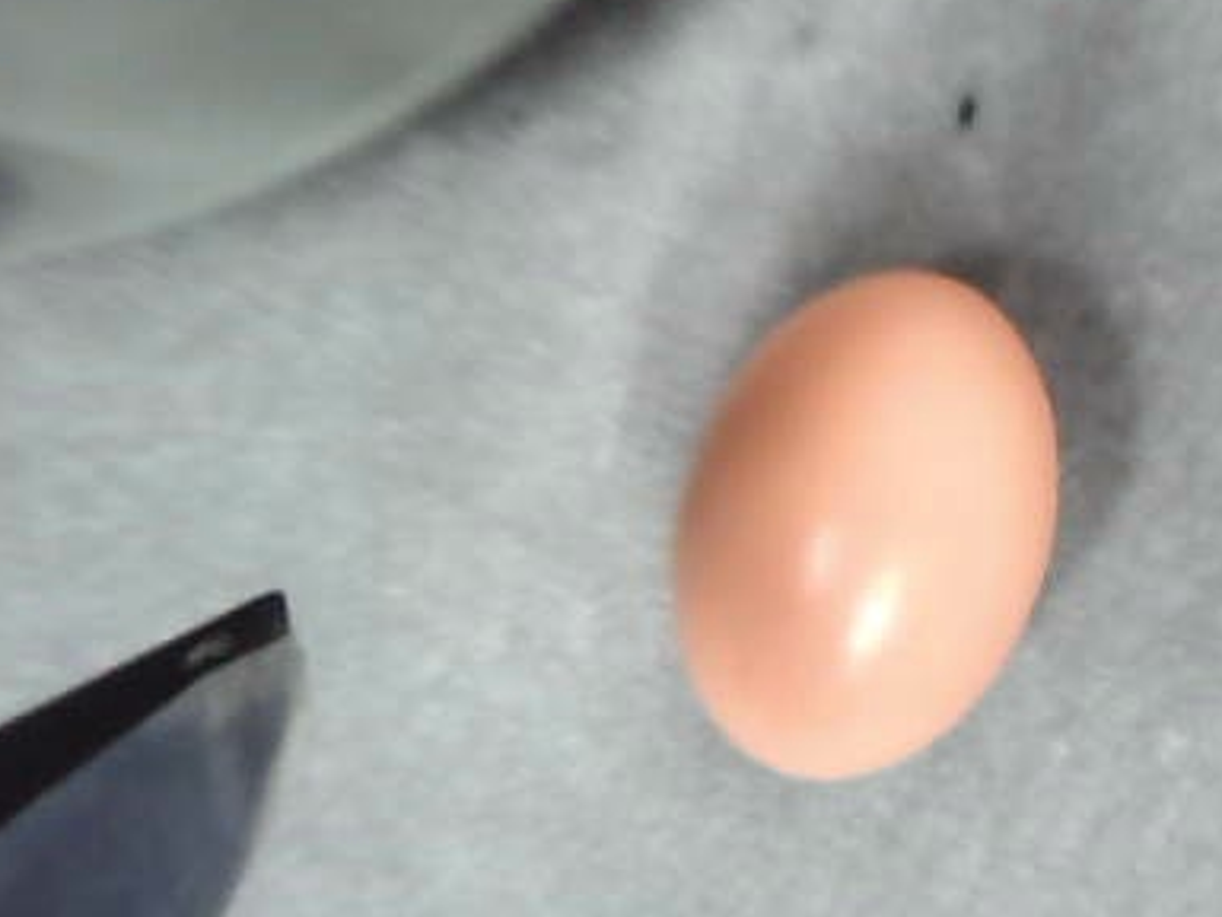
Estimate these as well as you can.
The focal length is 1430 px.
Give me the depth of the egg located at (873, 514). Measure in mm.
It's roughly 159 millimetres from the lens.
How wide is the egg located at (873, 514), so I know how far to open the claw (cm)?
Just about 4.4 centimetres.
